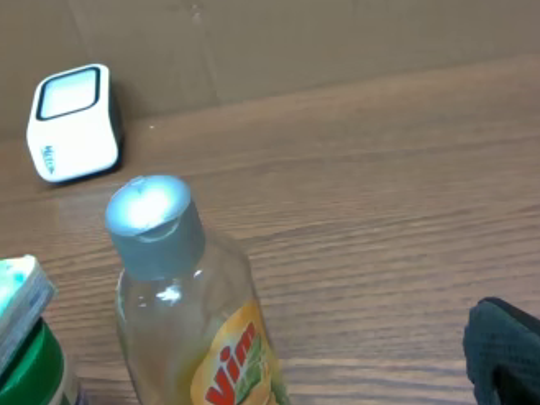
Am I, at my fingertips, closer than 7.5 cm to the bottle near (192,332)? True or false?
False.
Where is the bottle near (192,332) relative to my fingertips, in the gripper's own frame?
Left: 0.7 cm, down: 7.1 cm, forward: 6.7 cm.
